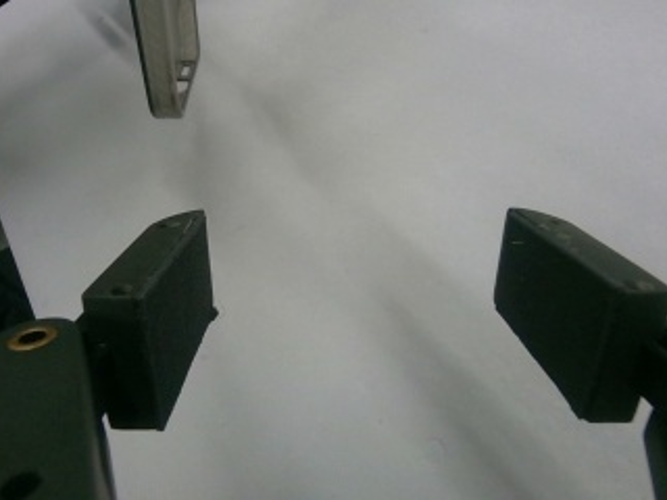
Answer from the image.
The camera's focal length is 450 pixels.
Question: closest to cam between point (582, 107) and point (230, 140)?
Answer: Point (582, 107) is closer.

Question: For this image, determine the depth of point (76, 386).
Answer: That's 0.060 metres.

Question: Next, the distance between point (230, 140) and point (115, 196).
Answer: approx 0.072 metres

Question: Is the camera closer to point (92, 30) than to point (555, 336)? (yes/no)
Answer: no

